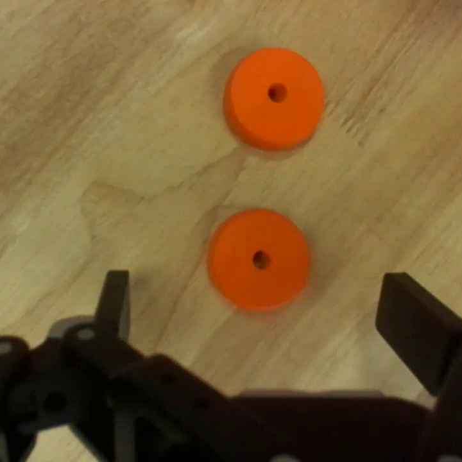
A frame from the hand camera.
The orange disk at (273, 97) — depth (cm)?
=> around 17.7 centimetres
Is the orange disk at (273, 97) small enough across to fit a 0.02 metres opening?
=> no
